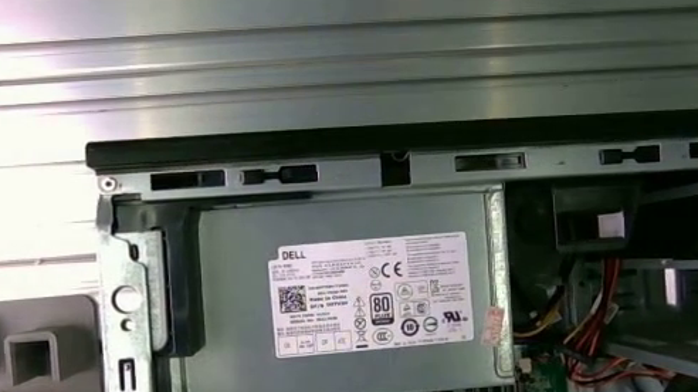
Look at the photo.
How long is it, the white label at (366, 294) in cm? Answer: Probably 7.7 centimetres.
What's the actual width across the white label at (366, 294) in cm? Answer: About 4.2 centimetres across.
